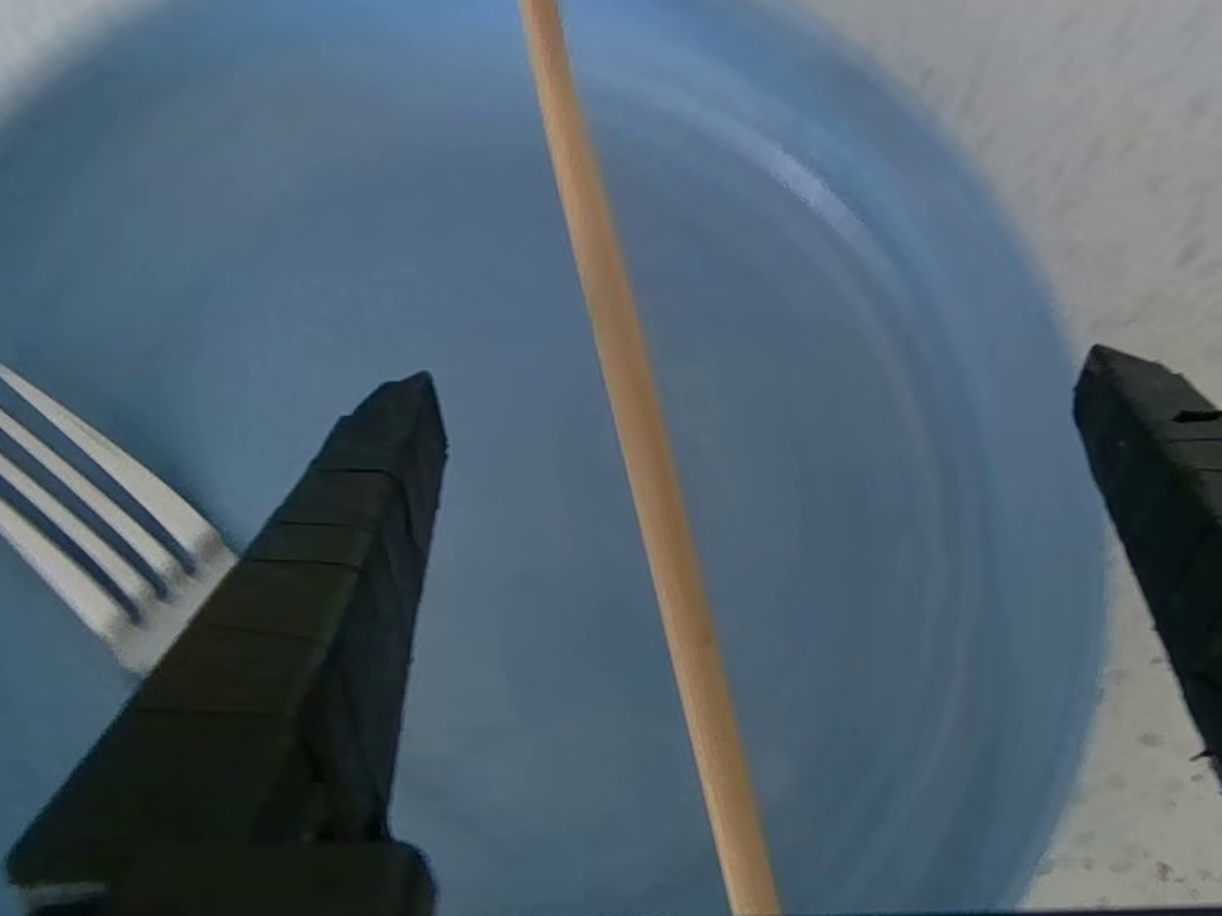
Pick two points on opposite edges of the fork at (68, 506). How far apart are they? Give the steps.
Physical size ≈ 2.5 cm
Endpoints: (20, 553), (125, 453)
Apparent size = √((125 − 20)² + (553 − 453)²) = 145 px
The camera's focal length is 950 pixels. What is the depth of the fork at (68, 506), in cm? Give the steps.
Depth = focal length × physical size / apparent size = 950 × 2.5 / 145 = 16.4 cm
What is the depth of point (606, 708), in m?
0.172
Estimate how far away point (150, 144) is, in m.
0.172
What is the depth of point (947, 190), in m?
0.173
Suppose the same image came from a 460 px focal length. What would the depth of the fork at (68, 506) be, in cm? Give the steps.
Depth = focal length × physical size / apparent size = 460 × 2.5 / 145 = 7.9 cm
